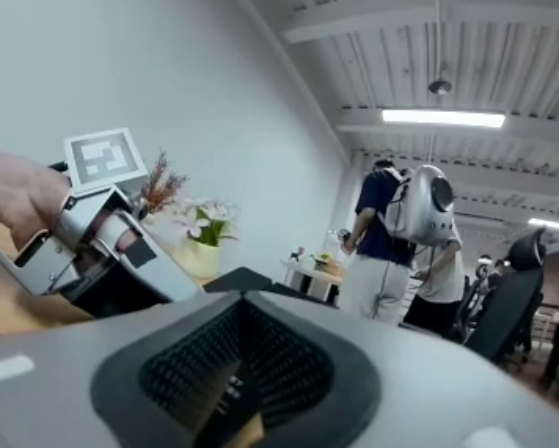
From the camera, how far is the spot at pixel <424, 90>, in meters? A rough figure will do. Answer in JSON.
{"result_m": 2.4}

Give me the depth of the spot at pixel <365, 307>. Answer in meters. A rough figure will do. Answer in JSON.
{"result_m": 1.4}

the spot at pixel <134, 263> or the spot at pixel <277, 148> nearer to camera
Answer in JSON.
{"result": "spot at pixel <134, 263>"}

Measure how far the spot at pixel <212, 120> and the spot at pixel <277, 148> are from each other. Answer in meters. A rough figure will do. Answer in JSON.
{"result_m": 0.9}

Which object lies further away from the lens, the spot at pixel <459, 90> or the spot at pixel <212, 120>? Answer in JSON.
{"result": "spot at pixel <459, 90>"}

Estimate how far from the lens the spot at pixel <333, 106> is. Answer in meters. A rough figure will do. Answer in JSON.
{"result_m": 3.1}

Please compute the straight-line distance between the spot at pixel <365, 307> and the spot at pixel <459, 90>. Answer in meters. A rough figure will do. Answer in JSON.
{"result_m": 2.7}

